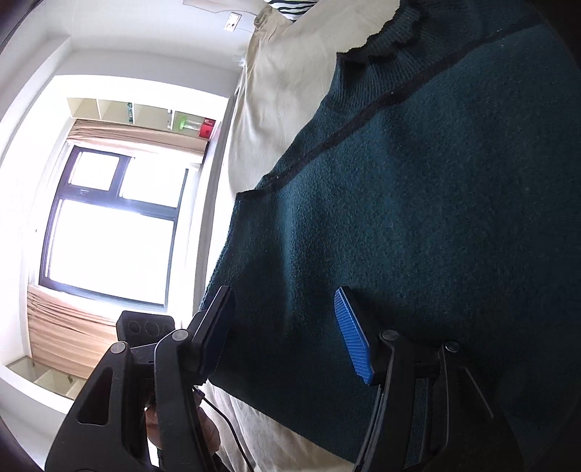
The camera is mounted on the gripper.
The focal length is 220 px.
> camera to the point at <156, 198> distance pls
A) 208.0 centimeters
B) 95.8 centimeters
A) 208.0 centimeters
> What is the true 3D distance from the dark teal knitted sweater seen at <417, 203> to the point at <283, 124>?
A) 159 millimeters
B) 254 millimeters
B) 254 millimeters
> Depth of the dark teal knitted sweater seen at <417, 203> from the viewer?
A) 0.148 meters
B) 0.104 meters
B) 0.104 meters
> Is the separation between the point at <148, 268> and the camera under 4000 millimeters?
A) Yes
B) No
A) Yes
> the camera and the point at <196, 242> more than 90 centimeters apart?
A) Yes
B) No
A) Yes
